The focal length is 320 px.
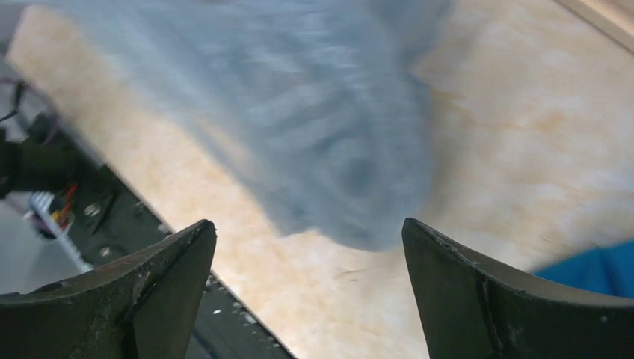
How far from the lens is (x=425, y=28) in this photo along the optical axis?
0.259 metres

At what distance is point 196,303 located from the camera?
12.5 cm

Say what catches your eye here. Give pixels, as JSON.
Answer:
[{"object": "bag", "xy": [298, 112]}]

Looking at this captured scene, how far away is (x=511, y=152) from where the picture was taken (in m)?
0.232

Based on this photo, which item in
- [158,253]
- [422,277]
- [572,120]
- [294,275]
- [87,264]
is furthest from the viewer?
[87,264]

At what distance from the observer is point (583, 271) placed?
20.0cm

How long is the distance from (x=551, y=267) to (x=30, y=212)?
608mm

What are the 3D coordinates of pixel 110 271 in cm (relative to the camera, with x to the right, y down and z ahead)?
(-5.5, 2.4, 8.6)

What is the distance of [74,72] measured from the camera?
43.9cm

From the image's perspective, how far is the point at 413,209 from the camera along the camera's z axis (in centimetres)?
25.4

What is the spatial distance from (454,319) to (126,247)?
0.386m

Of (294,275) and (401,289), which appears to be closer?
(401,289)

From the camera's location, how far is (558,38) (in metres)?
0.224

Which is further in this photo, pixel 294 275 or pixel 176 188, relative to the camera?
pixel 176 188

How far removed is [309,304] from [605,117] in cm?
26.2

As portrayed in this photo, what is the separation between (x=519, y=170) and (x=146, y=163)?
1.233ft

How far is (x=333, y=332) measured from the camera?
280 millimetres

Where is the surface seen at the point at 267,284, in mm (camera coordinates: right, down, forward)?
(-48, 98, 307)
